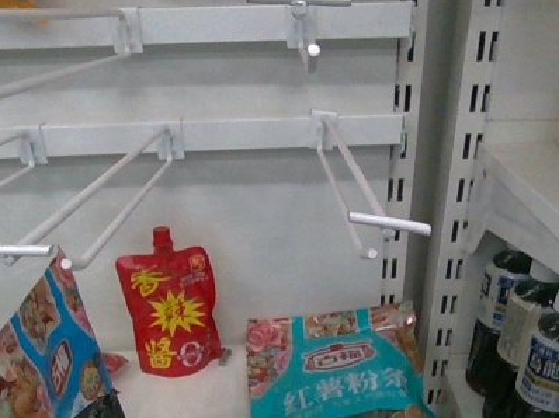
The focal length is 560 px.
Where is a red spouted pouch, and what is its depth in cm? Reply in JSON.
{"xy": [167, 284], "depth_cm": 59.3}
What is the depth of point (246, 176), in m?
0.587
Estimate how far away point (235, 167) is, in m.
0.581
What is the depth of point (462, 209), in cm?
62.8
